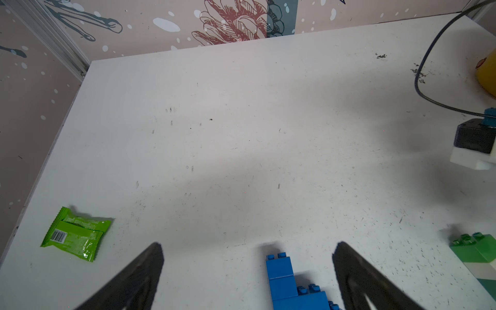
> How far would the fingers have to move in a straight line to touch the green packet?
approx. 12.2 in
